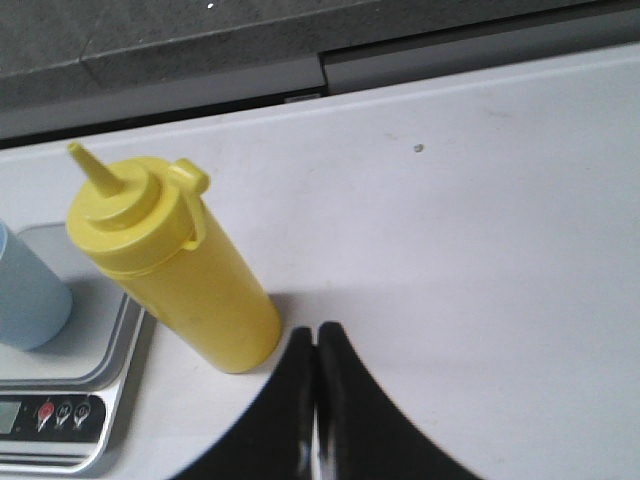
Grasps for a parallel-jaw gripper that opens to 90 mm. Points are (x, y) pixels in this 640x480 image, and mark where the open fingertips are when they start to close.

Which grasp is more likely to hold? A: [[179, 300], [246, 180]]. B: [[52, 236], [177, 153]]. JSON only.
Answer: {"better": "B", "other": "slips"}

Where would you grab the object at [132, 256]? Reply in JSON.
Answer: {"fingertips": [[52, 243], [179, 149]]}

